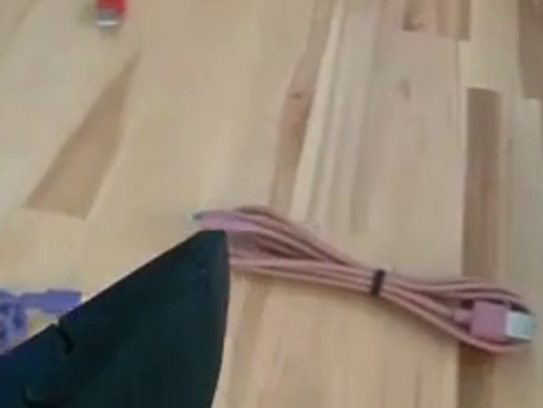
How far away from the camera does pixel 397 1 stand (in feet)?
1.484

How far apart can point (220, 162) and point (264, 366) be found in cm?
11.1

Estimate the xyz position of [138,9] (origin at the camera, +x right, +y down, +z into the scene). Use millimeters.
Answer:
(-80, -118, 437)

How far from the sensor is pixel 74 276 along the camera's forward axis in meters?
0.337

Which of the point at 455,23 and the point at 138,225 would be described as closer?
the point at 138,225

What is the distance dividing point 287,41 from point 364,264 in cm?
15.6

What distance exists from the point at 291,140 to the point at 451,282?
0.374 feet

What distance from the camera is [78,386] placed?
2.57 inches

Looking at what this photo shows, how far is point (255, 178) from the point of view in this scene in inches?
14.60

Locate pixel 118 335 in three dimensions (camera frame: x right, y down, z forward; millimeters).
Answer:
(-15, 13, 75)

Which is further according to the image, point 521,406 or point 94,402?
point 521,406

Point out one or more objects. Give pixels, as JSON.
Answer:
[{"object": "pink cable", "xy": [375, 284]}]

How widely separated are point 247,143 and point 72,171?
0.089 m

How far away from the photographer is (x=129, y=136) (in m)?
0.383

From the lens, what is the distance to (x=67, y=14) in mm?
433

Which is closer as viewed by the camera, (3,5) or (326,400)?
(326,400)

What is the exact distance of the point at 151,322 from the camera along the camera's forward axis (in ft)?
0.254

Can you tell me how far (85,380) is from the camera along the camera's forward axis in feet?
0.217
